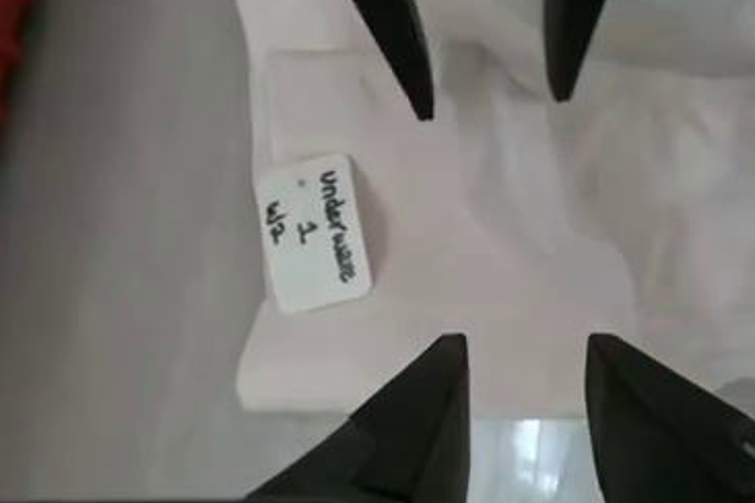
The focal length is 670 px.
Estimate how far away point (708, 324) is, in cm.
18.3
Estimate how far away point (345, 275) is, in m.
0.206
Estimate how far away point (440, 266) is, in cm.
20.8
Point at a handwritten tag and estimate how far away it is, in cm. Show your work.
Pixel: (314, 233)
Edge pixels: (300, 162), (323, 305)
Span in the image = √((323 - 300)² + (305 - 162)²) = 145 px
Real span ≈ 4.8 cm
Depth = focal length × real span / span in the image = 670 × 4.8 / 145 = 22.2 cm
